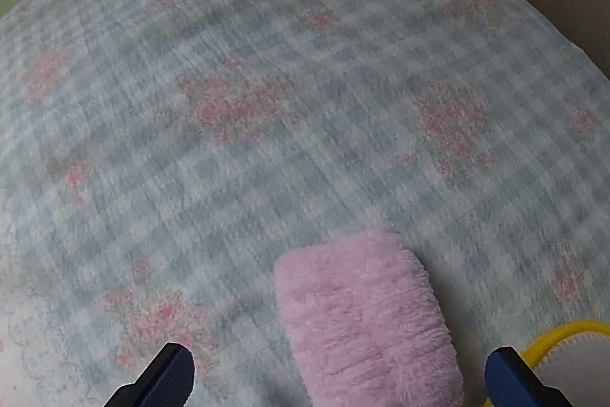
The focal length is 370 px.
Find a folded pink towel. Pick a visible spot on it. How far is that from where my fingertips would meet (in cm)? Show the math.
Where the fingertips would meet: at (341, 342), depth ≈ 13.1 cm
Folded pink towel: at (371, 341), depth ≈ 10.6 cm
Forward = object depth - fingertip depth = 10.6 - 13.1 = -2.5 cm
Right of the fingertips ≈ 0.9 cm
Down from the fingertips ≈ -0.7 cm
Distance = sqrt(forward^2 + right^2 + down^2) = sqrt((-2.5)^2 + 0.9^2 + (-0.7)^2) = 2.7 cm
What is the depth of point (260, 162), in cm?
15.8
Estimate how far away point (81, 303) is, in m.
0.141
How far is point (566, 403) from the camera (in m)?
0.076
